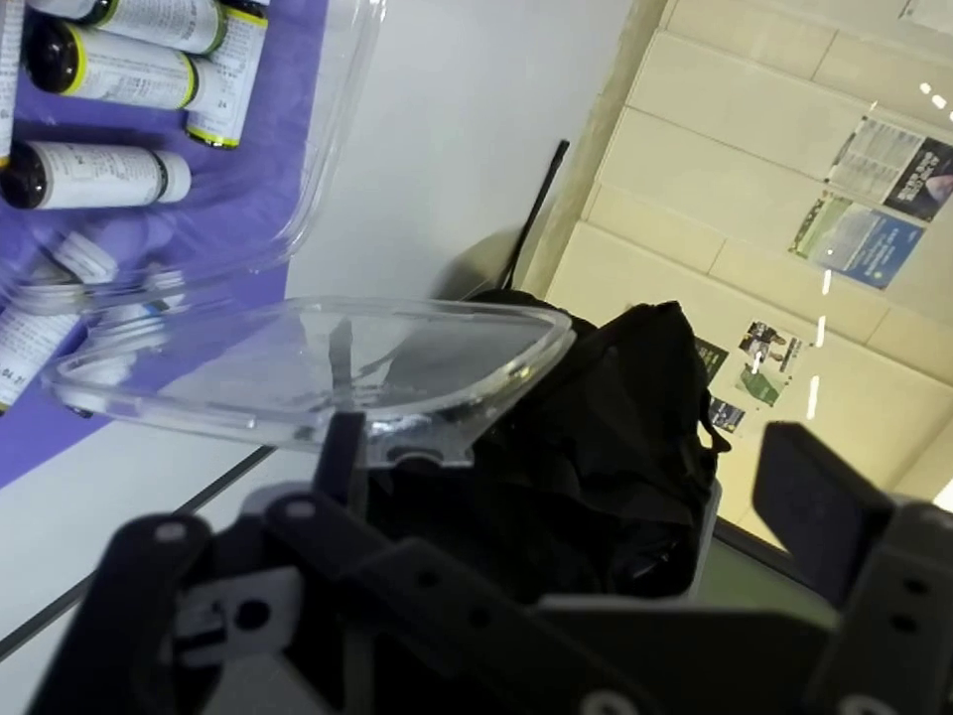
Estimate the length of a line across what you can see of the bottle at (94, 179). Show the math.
True size ≈ 2.3 cm
Edges: (94, 145), (94, 207)
Size in pixels = 207 − 145 = 62 px
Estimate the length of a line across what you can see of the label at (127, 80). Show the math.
True size ≈ 2.2 cm
Edges: (124, 103), (133, 40)
Size in pixels = √((133 − 124)² + (103 − 40)²) = 64 px
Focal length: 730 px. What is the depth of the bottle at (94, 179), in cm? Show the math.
Distance from the camera = focal length × true size / size in pixels = 730 × 2.3 / 62 = 27.1 cm
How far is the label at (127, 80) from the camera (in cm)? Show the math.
Distance from the camera = focal length × true size / size in pixels = 730 × 2.2 / 64 = 25.1 cm
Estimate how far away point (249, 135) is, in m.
0.378
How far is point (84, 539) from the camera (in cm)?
43.0
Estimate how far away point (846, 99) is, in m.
3.727
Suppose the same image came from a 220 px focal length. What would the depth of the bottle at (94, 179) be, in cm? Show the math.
Distance from the camera = focal length × true size / size in pixels = 220 × 2.3 / 62 = 8.2 cm
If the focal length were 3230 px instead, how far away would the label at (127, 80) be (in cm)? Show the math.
Distance from the camera = focal length × true size / size in pixels = 3230 × 2.2 / 64 = 111.0 cm
